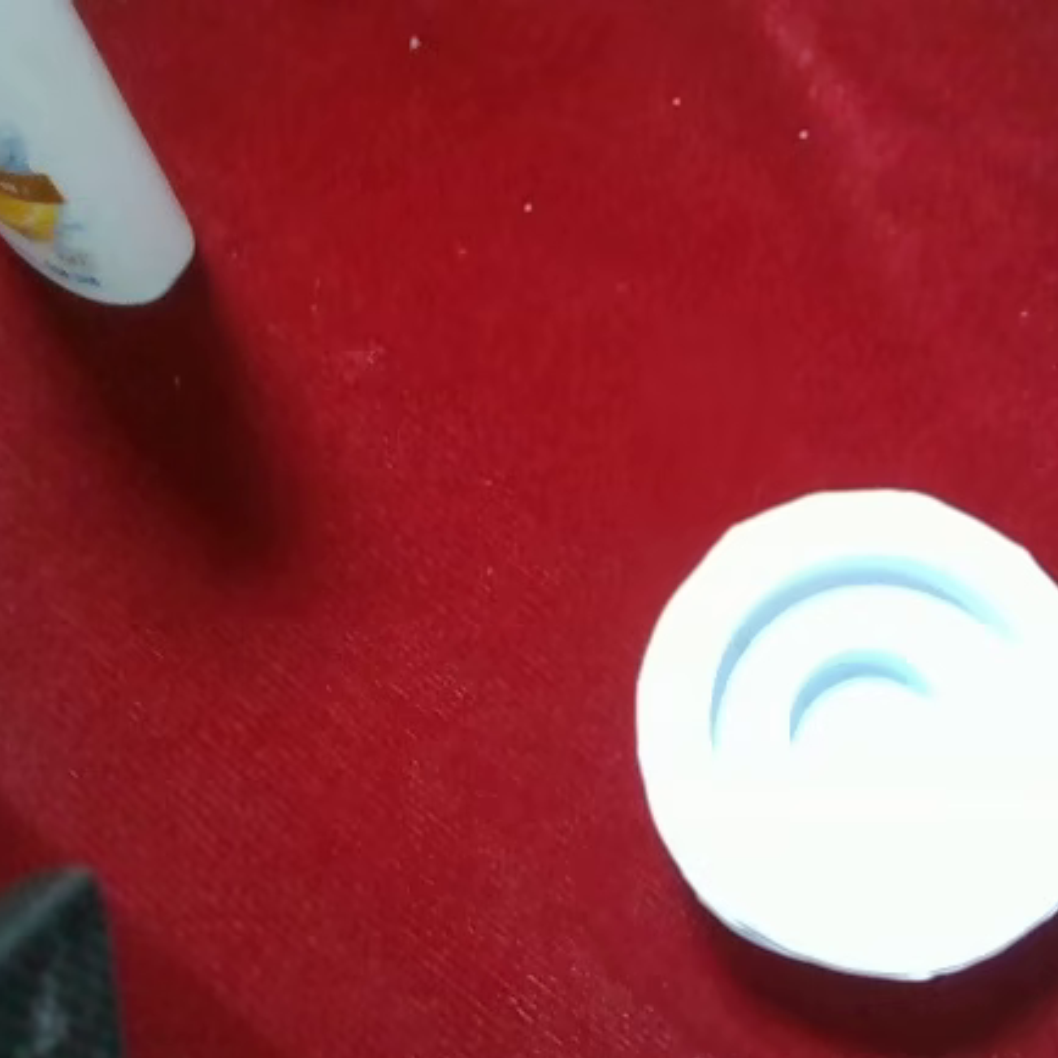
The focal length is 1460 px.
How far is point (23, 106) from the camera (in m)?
0.280
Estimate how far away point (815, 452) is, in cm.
36.6
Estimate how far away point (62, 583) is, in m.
0.348
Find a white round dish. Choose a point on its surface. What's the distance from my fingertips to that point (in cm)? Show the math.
Where the fingertips would meet: at (684, 971), depth ≈ 12.0 cm
White round dish: at (876, 730), depth ≈ 33.2 cm
Ahead = object depth - fingertip depth = 33.2 - 12.0 = 21.2 cm
Right of the fingertips ≈ 5.2 cm
Down from the fingertips ≈ 0.0 cm
Total distance = √(ahead² + right² + down²) = √(21.2² + 5.2² + 0.0²) = 21.8 cm
